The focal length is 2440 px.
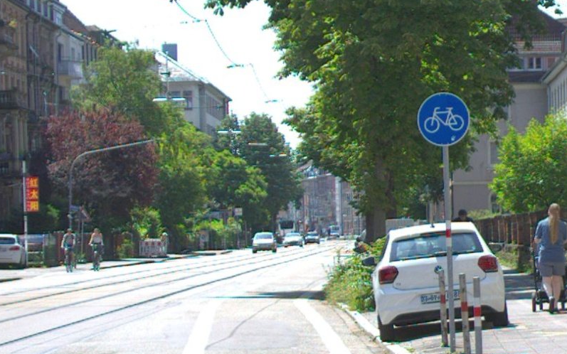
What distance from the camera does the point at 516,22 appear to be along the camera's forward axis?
162ft

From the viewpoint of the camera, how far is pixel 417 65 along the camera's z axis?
4883cm

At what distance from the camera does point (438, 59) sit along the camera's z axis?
47.7m

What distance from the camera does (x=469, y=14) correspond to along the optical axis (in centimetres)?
4890

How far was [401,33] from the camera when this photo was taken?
154 ft
